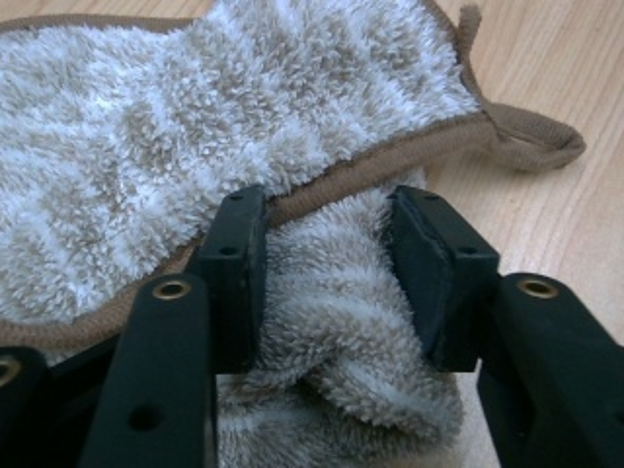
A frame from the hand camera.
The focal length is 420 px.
Measured from the camera, the striped towel at [180, 125] is 10.4 centimeters away.
The distance between the lens and point [67, 266] is 9.6 centimeters.
The additional distance from the camera to point [350, 342], beyond point [607, 365], is 2.3 centimeters.
Point [447, 328] and the striped towel at [180, 125] are 7.7 centimeters apart.
Between point [350, 342] and point [607, 365], the distance is 3.9 centimeters.
Measured point to point, point [67, 266] and point [346, 217] are 6.6 centimeters apart.
The estimated distance from point [129, 129] to point [205, 69] is 2.5 centimeters.
